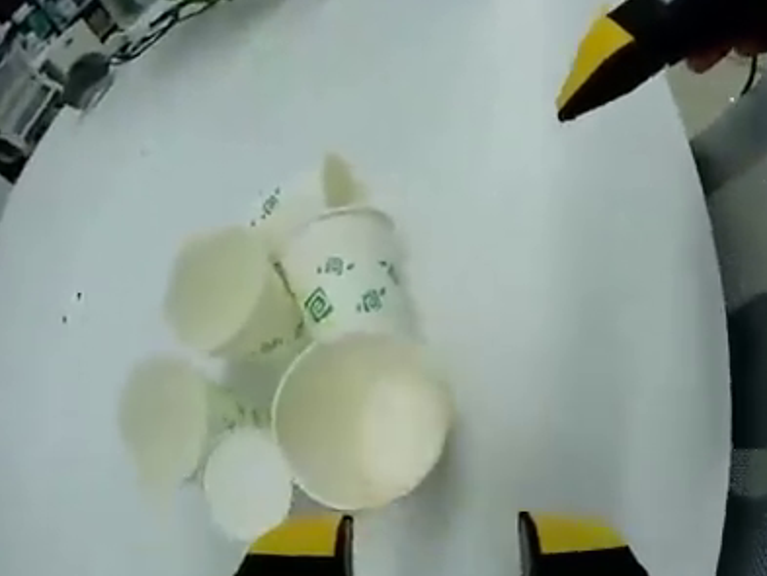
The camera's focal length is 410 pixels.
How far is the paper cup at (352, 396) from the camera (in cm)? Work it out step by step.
True span ≈ 7.1 cm
Edge pixels: (325, 342), (401, 494)
Span in pixels = √((401 - 325)² + (494 - 342)²) = 170 px
Distance = focal length × true span / span in pixels = 410 × 7.1 / 170 = 17.1 cm
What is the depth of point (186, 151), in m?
0.373
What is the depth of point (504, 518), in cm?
21.6
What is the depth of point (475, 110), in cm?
32.2
